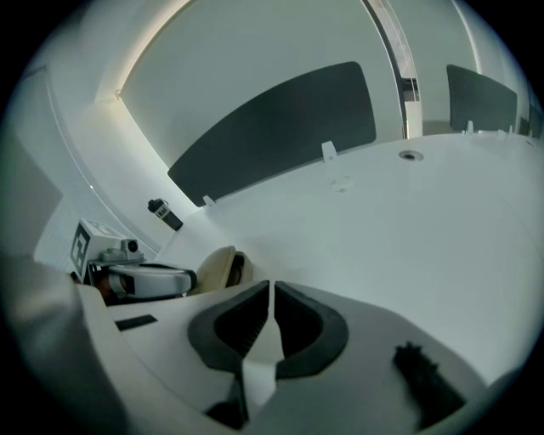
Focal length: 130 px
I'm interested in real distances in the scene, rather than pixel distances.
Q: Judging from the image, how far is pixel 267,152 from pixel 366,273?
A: 40.1 centimeters
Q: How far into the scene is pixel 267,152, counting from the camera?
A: 38.5 centimeters
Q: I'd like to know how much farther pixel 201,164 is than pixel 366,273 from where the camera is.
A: 30.2 centimeters
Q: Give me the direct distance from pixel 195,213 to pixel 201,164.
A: 32.3 centimeters
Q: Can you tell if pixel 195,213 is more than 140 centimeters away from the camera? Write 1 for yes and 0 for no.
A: 0
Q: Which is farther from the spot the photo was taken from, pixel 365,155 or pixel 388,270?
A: pixel 365,155
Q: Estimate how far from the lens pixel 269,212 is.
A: 32.0 centimeters
